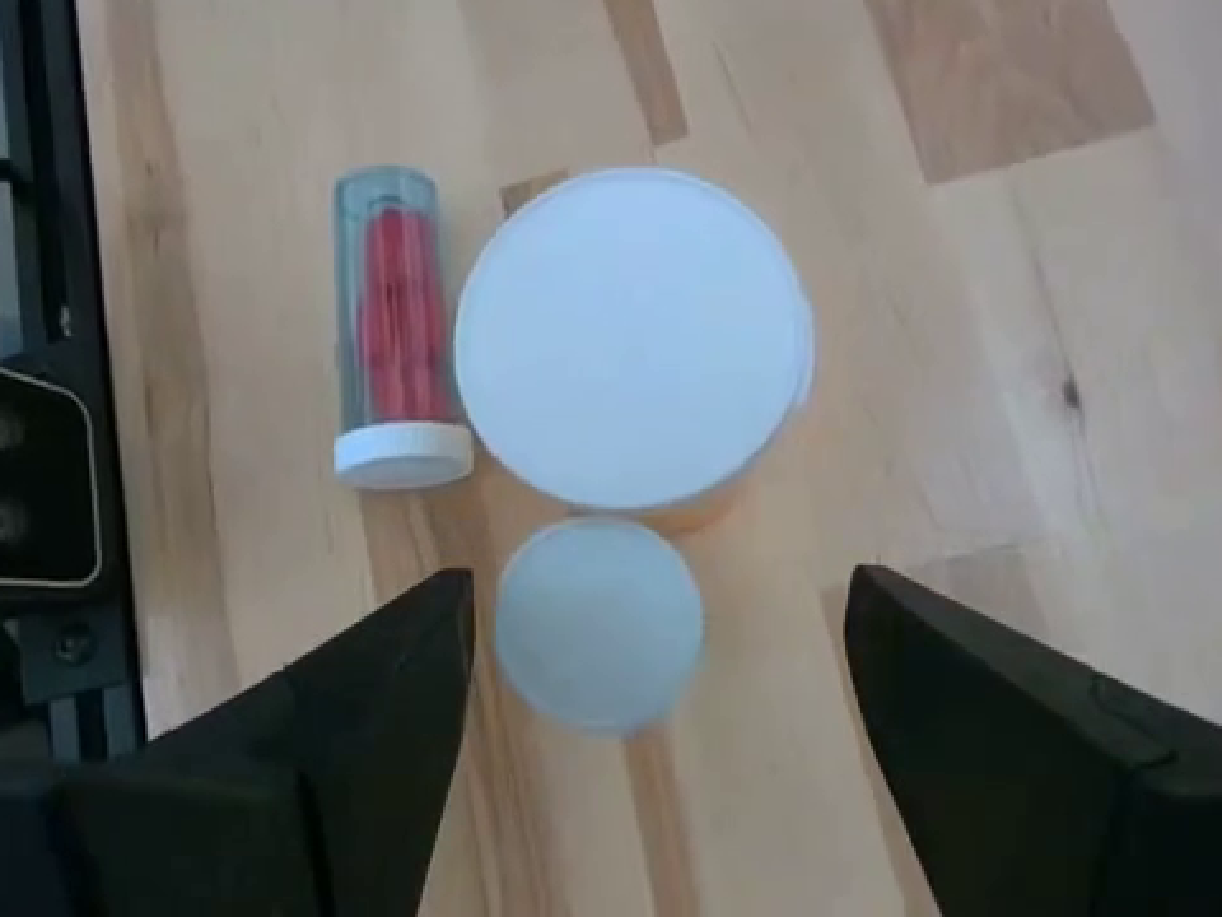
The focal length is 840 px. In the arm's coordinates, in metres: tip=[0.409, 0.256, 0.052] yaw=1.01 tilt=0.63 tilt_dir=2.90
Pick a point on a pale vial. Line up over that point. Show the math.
Pale vial: at (596, 625)
Spot straight below the gripper: (669, 603)
Error right in the image ≈ -0.010 m
Error up in the image ≈ -0.003 m
Image right, in the arm's axes = (cos(yaw), sin(yaw)) = (cos(1.01), sin(1.01)) = (0.532, 0.847)
Image up, in the arm's axes = (-sin(yaw), cos(yaw)) = (-0.847, 0.532)
Move = error right * image right + error up * image up = -0.010 * (0.532, 0.847) + (-0.003) * (-0.847, 0.532) = (-0.003, -0.010) m
Target = tip + move = (0.409, 0.256) + (-0.003, -0.010) = (0.406, 0.246) m
Length of the move = sqrt((-0.003)^2 + (-0.010)^2) = 0.010 m
Already lined up (within 0.02 m)? 0.010 < 0.02, so yes
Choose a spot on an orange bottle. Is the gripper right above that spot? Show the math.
Orange bottle: at (635, 345)
Spot straight below the gripper: (669, 603)
Error right in the image ≈ -0.002 m
Error up in the image ≈ 0.031 m
Image right, in the arm's axes = (cos(yaw), sin(yaw)) = (cos(1.01), sin(1.01)) = (0.532, 0.847)
Image up, in the arm's axes = (-sin(yaw), cos(yaw)) = (-0.847, 0.532)
Move = error right * image right + error up * image up = -0.002 * (0.532, 0.847) + 0.031 * (-0.847, 0.532) = (-0.027, 0.015) m
Target = tip + move = (0.409, 0.256) + (-0.027, 0.015) = (0.382, 0.271) m
Length of the move = sqrt((-0.027)^2 + 0.015^2) = 0.031 m
Lined up (within 0.02 m)? 0.031 >= 0.02, so no
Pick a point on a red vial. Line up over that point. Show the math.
Red vial: at (393, 317)
Spot straight below the gripper: (669, 603)
Error right in the image ≈ -0.058 m
Error up in the image ≈ 0.059 m
Image right, in the arm's axes = (cos(yaw), sin(yaw)) = (cos(1.01), sin(1.01)) = (0.532, 0.847)
Image up, in the arm's axes = (-sin(yaw), cos(yaw)) = (-0.847, 0.532)
Move = error right * image right + error up * image up = -0.058 * (0.532, 0.847) + 0.059 * (-0.847, 0.532) = (-0.081, -0.018) m
Target = tip + move = (0.409, 0.256) + (-0.081, -0.018) = (0.328, 0.238) m
Length of the move = sqrt((-0.081)^2 + (-0.018)^2) = 0.083 m
Already lined up (within 0.02 m)? 0.083 >= 0.02, so no
